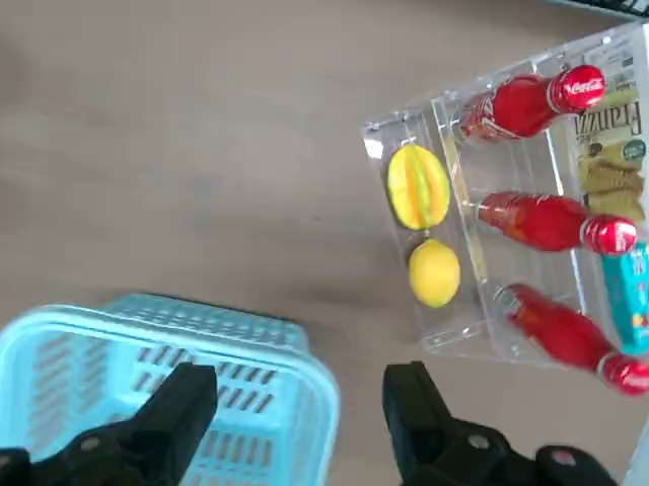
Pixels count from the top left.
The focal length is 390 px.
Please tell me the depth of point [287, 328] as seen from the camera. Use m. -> 0.505 m
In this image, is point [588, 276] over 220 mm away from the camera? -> yes
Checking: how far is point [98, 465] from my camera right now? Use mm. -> 82 mm
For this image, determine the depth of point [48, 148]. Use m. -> 0.498 m
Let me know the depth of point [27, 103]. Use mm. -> 488 mm
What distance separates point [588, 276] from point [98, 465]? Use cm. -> 44.3 cm
